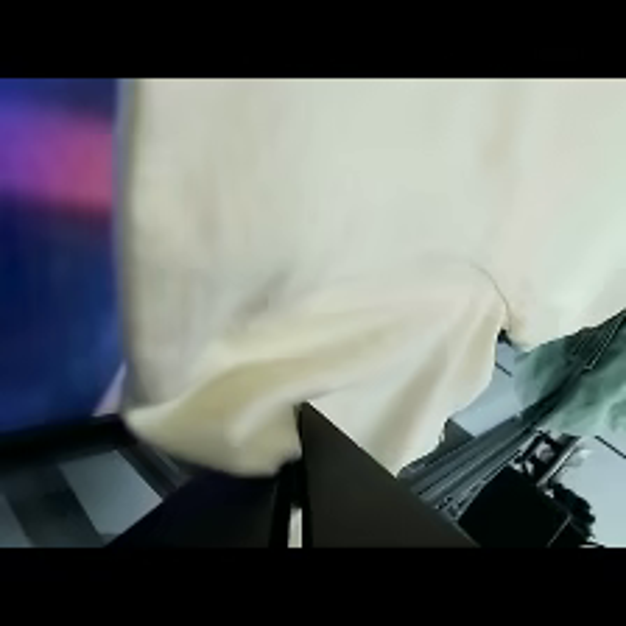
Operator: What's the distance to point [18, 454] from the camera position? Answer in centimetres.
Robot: 14.4 centimetres
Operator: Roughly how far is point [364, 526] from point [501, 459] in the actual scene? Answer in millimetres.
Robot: 558 millimetres
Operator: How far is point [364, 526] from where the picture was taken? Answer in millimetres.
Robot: 117 millimetres
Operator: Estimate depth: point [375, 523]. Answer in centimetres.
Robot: 11.8 centimetres
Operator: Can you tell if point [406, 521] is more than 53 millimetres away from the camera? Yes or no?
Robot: yes
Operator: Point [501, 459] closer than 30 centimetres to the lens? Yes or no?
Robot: no
